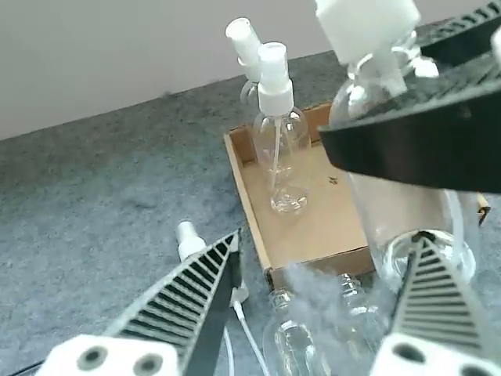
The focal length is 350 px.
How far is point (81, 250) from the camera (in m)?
0.317
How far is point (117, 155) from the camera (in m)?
0.398
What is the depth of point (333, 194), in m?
0.307
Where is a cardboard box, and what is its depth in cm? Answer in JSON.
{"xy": [324, 238], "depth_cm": 27.9}
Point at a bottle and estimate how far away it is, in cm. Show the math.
Pixel: (280, 133)
Endpoints: (252, 132), (306, 123)
Apparent span = √((306 - 252)² + (132 - 123)²) = 55 px
Real span ≈ 3.8 cm
Distance from the camera = focal length · real span / apparent span = 350 · 3.8 / 55 = 24.2 cm
